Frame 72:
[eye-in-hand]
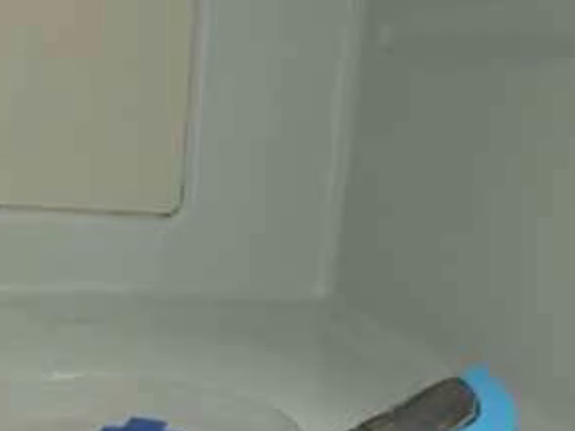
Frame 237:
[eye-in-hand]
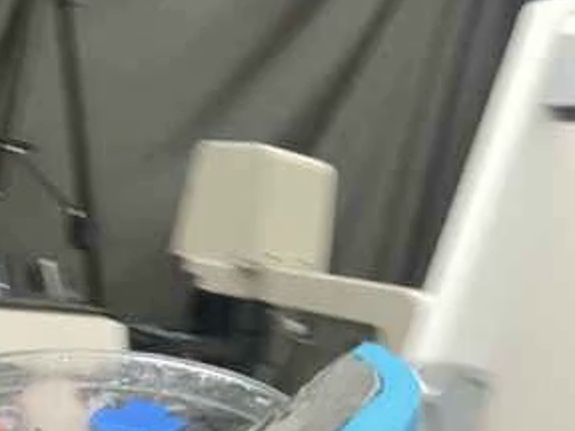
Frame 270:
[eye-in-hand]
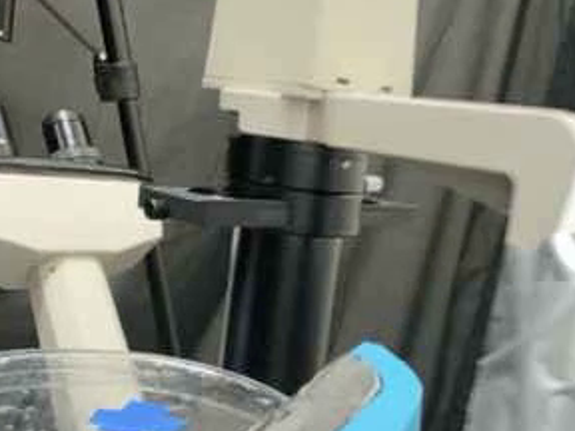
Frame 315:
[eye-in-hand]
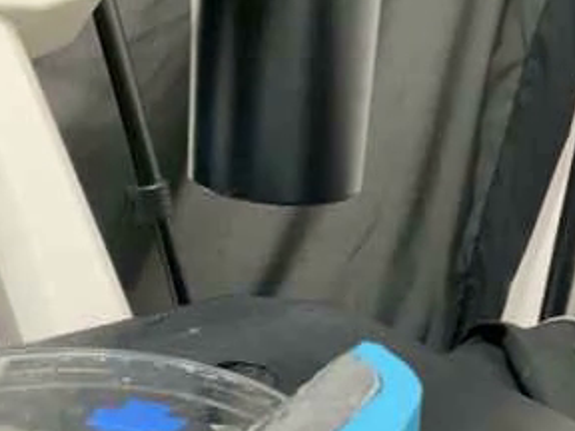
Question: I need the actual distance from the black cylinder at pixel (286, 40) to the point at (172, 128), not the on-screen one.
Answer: Around 27 inches.

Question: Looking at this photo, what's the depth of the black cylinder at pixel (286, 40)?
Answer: Around 8 inches.

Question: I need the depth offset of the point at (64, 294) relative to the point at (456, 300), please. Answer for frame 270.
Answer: Around -24 inches.

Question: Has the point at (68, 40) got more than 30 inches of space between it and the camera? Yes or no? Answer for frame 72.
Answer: No.

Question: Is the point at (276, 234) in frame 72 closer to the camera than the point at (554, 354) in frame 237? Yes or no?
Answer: Yes.

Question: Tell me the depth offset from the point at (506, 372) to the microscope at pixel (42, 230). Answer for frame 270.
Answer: Around 11 inches.

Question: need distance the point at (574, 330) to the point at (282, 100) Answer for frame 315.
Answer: Around 26 inches.

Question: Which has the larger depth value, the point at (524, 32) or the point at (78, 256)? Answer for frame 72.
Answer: The point at (78, 256).

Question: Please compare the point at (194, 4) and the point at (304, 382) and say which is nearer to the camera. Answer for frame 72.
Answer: The point at (304, 382).

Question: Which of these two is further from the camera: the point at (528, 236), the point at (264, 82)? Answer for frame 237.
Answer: The point at (264, 82).

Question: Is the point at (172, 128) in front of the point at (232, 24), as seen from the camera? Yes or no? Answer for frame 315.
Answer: No.

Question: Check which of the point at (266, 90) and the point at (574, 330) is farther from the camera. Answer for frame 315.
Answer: The point at (574, 330).

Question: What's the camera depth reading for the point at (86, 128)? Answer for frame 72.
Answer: Around 15 inches.

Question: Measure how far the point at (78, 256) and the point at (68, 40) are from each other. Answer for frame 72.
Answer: Around 4 inches.

